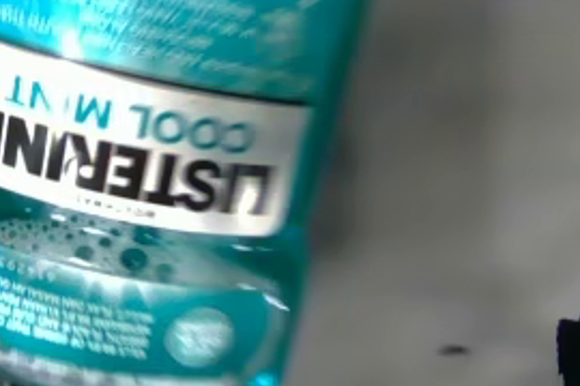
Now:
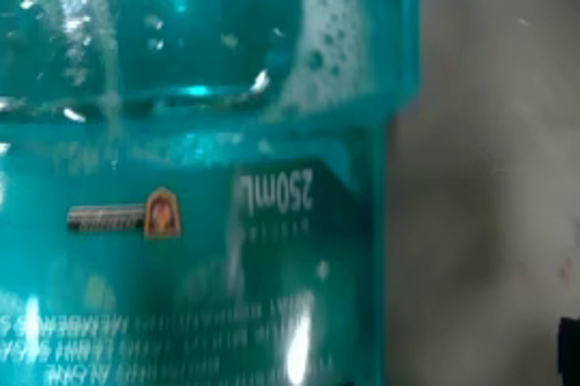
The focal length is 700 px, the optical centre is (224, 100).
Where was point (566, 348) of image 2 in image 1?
on the gripper
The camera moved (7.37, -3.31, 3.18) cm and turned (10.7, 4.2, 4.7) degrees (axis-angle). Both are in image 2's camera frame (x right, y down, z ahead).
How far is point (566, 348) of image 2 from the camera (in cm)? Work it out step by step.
Match in image 1: it moves with the camera, so can't triangulate
Estimated depth: about 9.6 cm
